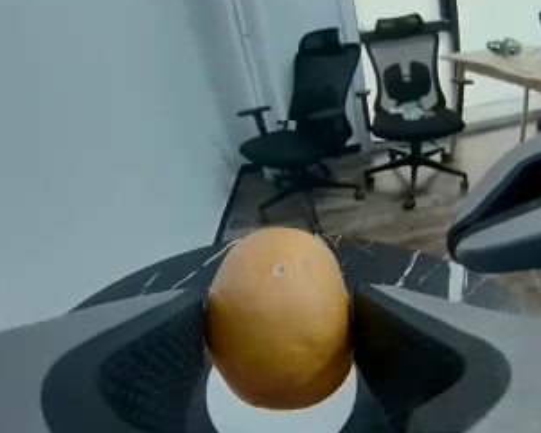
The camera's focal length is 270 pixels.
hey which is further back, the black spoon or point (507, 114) There isn't a black spoon in this view.
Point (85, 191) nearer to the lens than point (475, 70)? yes
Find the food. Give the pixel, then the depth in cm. (279, 313), 8.4 cm
